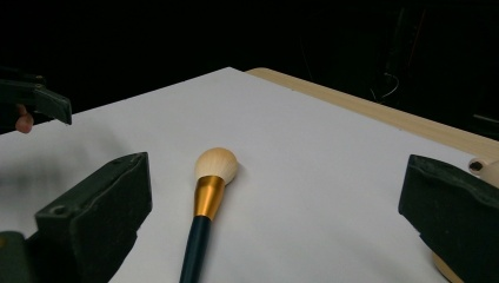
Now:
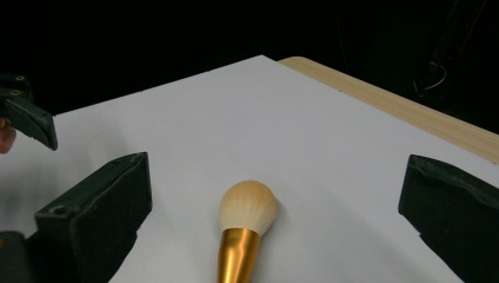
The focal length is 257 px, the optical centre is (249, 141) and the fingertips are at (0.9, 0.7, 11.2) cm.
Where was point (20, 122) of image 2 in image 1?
[45, 104]
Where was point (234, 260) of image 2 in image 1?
[205, 194]
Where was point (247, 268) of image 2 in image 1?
[215, 199]
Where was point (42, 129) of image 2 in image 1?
[63, 107]
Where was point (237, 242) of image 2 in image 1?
[207, 183]
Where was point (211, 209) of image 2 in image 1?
[188, 173]
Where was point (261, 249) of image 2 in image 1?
[226, 193]
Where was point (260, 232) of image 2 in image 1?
[225, 178]
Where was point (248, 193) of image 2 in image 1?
[215, 153]
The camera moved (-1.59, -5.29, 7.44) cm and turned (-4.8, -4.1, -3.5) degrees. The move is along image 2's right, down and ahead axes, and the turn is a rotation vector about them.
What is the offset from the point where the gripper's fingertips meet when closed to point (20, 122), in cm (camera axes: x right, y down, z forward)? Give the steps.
In image 1: (45, 104)
Lens distortion: small
Corrected for the turn = (45, 104) rotated by (4.8, 4.1, 3.5) degrees = (73, 73)
Disparity in x = 73 − 20 = 53 px
Pixels from centre = 73 − 249 = -176 px
Depth = (focal length × move right − pixels from centre × move ahead) / disparity = (257 × (-1.59) − (-176) × 7.44) / 53 = (-408.63 − (-1309.44)) / 53 = 900.81 / 53 = 17.0 cm
Right of the camera ≈ -15.3 cm
Down from the camera ≈ -1.3 cm
From the fingertips = (right, down, depth) − fingertips = (-15.3, -1.3, 17.0) − (0.9, 0.7, 11.2) = (-16.2, -2.0, 5.8) cm
Is that point where the fingertips would close? no
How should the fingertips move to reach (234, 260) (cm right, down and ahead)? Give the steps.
In image 1: (205, 194)
Lens distortion: small
Corrected for the turn = (205, 194) rotated by (4.8, 4.1, 3.5) degrees = (222, 169)
Disparity in y = 169 − 260 = -91 px
Pixels from centre = 169 − 141 = 28 px
Depth = (focal length × move down − pixels from centre × move ahead) / disparity = (257 × (-5.29) − 28 × 7.44) / (-91) = (-1359.53 − 208.32) / (-91) = -1567.85 / (-91) = 17.2 cm
Right of the camera = (x − centre x) × depth / focal length = (234 − 249) × 17.2 / 257 = -1.0 cm
Down from the camera = (y − centre y) × depth / focal length = (260 − 141) × 17.2 / 257 = 8.0 cm
From the fingertips = (right, down, depth) − fingertips = (-1.0, 8.0, 17.2) − (0.9, 0.7, 11.2) = (-1.9, 7.3, 6.0) cm
Is that point where the fingertips would close? no
